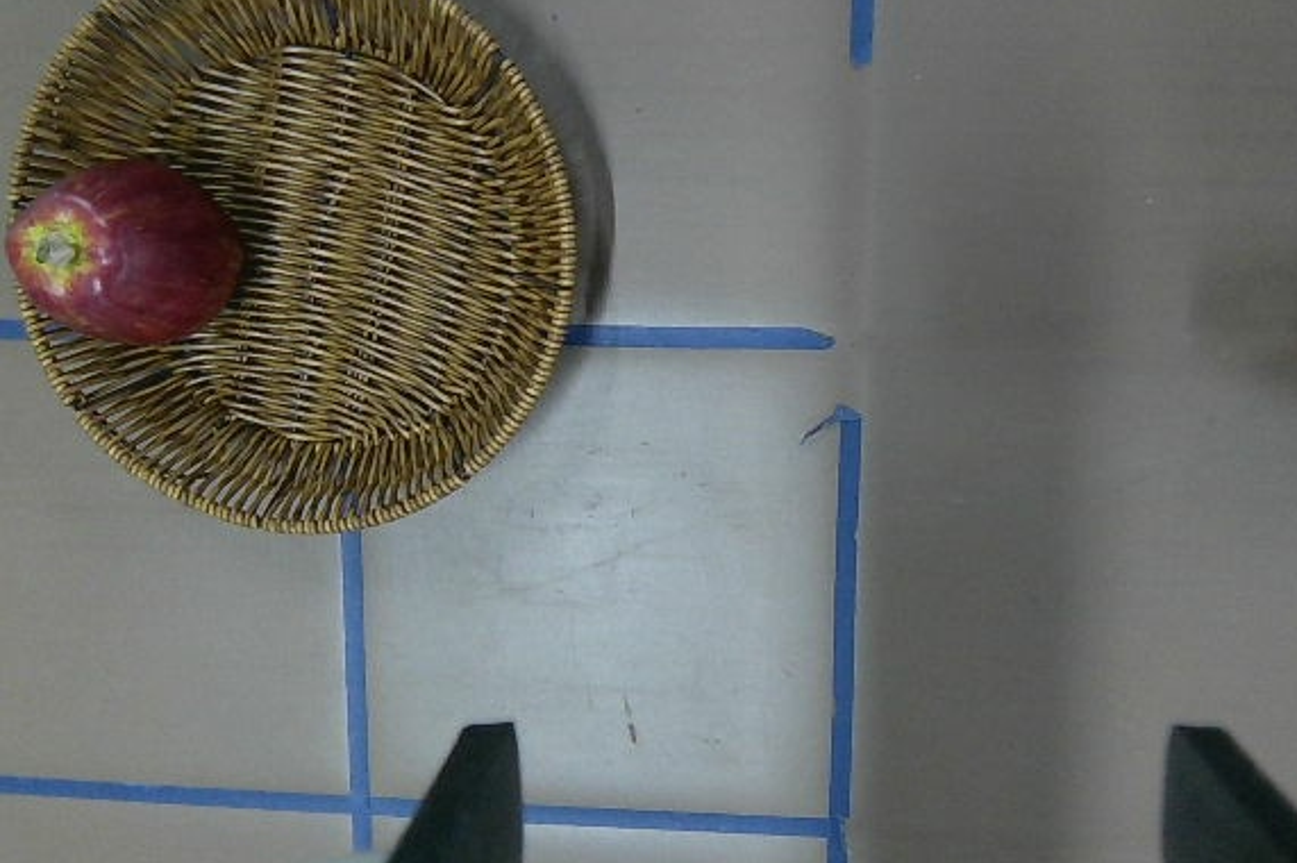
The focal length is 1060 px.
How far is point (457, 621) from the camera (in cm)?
51.3
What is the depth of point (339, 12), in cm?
45.5
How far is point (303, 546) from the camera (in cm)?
51.3
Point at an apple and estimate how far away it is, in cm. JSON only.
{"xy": [123, 250], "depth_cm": 41.6}
